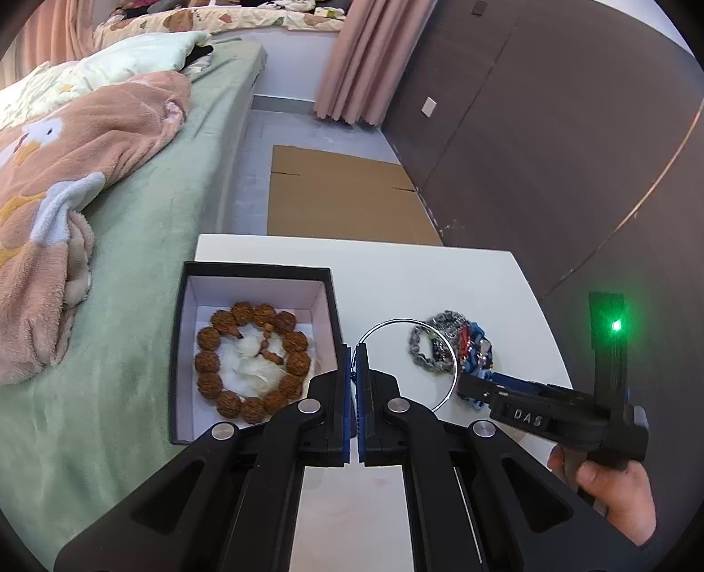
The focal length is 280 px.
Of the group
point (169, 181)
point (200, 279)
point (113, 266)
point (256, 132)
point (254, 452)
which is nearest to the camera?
point (254, 452)

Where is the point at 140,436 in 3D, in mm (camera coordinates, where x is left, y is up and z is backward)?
(156, -112, -136)

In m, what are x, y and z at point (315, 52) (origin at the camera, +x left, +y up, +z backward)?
(0.198, 1.300, -1.123)

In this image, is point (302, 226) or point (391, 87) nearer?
point (302, 226)

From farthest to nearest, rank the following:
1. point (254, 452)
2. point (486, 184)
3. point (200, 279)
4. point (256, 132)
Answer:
point (256, 132) > point (486, 184) > point (200, 279) > point (254, 452)

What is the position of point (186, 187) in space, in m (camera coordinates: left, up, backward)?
(0.210, 0.125, -0.289)

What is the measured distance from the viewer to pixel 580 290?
21.45 inches

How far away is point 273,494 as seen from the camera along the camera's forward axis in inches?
1.80

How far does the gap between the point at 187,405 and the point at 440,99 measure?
1.41m

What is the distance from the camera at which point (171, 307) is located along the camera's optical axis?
204mm

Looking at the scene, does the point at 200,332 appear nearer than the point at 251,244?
Yes

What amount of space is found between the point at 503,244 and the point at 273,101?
146.3cm

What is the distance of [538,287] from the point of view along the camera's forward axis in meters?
0.68

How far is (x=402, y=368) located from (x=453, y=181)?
1005 mm

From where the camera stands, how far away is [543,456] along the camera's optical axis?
21.7 cm

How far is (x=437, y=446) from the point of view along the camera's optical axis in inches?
2.41

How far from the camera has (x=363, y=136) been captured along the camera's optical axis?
1482 mm

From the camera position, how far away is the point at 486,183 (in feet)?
2.82

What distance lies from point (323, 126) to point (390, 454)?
5.536 feet

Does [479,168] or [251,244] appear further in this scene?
[479,168]

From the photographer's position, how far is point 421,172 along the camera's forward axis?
122.9cm

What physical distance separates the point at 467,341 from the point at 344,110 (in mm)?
1569

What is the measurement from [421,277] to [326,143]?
126.5 centimetres
